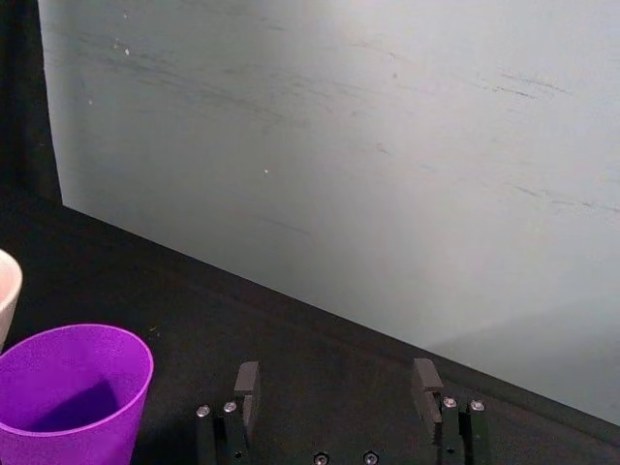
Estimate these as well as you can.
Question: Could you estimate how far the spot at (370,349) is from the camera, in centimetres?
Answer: 36.4 centimetres.

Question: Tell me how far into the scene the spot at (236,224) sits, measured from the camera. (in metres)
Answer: 0.757 metres.

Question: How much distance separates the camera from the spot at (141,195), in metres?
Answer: 0.810 metres.

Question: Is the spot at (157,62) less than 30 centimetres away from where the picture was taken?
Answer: No.

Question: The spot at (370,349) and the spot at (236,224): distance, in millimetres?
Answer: 460 millimetres.

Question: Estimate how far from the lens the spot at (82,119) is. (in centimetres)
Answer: 80.1 centimetres.

